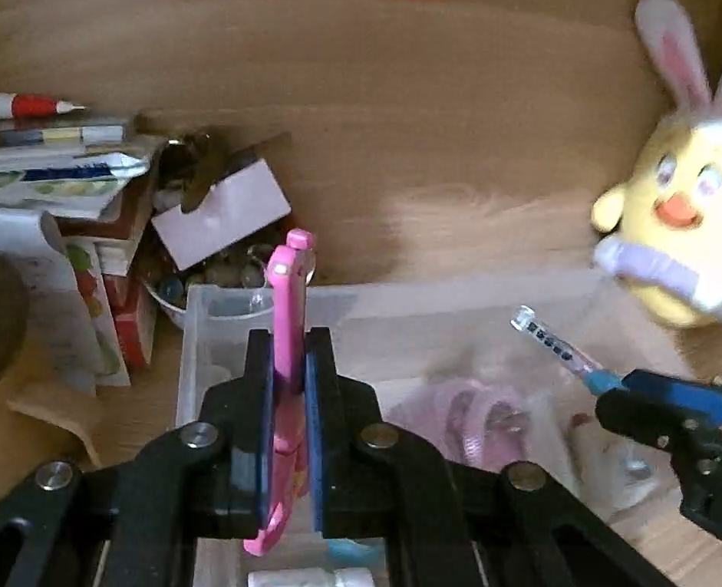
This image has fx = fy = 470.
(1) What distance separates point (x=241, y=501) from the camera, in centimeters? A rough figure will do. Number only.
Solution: 7
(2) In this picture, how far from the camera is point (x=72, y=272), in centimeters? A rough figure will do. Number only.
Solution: 19
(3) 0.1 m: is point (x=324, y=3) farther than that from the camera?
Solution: yes
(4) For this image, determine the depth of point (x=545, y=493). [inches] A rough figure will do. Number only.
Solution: 3
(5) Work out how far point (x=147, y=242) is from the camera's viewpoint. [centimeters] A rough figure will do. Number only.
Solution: 25
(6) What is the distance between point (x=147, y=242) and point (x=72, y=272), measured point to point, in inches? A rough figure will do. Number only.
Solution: 3
